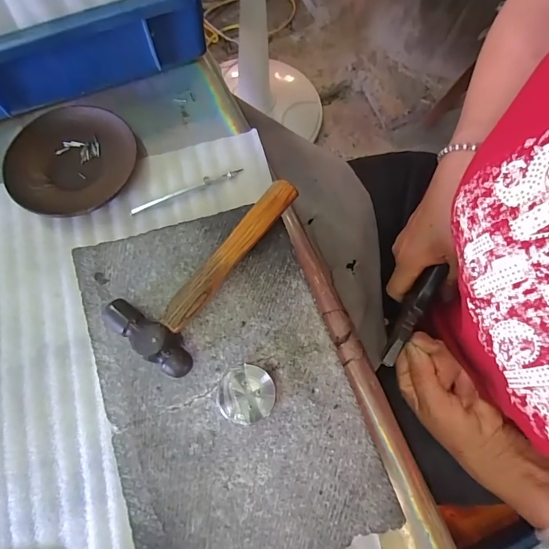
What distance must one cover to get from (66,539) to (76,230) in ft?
0.77

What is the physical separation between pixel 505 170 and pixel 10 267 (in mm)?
374

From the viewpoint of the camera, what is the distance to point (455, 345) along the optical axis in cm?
34.1

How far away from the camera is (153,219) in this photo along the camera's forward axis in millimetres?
332

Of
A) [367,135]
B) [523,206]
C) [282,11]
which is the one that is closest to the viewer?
[523,206]

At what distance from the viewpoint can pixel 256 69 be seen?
3.011 ft

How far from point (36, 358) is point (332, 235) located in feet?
0.96

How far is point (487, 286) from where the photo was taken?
0.739 feet

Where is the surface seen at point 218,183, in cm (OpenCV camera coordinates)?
(-5.3, -8.5, 34.2)

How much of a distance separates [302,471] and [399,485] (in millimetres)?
101

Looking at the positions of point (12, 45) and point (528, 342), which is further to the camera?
point (12, 45)

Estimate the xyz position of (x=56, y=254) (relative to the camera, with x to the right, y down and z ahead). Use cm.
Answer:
(-18.8, -1.7, 31.3)

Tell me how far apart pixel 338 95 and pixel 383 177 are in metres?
0.74

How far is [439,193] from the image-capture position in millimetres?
336

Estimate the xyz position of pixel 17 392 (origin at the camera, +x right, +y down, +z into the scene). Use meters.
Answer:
(-0.198, 0.091, 0.281)

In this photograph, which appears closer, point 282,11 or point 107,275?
point 107,275

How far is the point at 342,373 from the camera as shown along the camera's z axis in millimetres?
241

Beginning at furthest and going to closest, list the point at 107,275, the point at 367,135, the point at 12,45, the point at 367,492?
the point at 367,135 > the point at 12,45 > the point at 107,275 > the point at 367,492

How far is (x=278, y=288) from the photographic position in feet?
0.84

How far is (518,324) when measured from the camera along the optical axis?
0.21 metres

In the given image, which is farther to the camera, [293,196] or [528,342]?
[293,196]

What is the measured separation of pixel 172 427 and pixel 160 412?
1.2 cm

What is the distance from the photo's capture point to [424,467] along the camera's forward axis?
0.39 m
